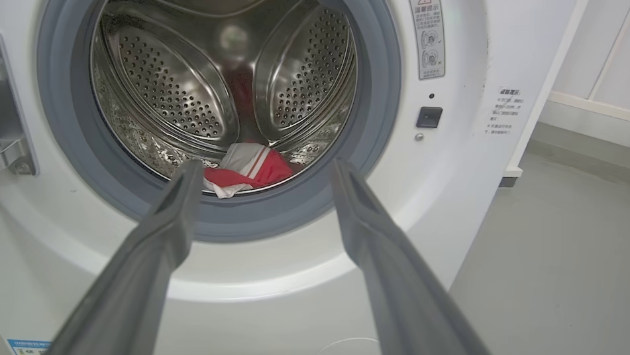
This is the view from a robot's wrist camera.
Please report the distance between the lens and the spot at pixel (28, 259). Use inches. Just the number.
12.9
Please report the distance between the lens and the spot at pixel (299, 223). Use inches. Just the number.
15.2
Please report the distance between the lens and the spot at pixel (122, 97). Use inches. Just the number.
24.0
Please report the distance between the lens and the spot at pixel (334, 241). Use inches. Just the number.
16.4
Please report the distance between the lens and the spot at pixel (556, 32). Use inches. Just the number.
11.7
Please report the distance between the lens and the spot at pixel (31, 126). Use inches. Just the number.
10.7
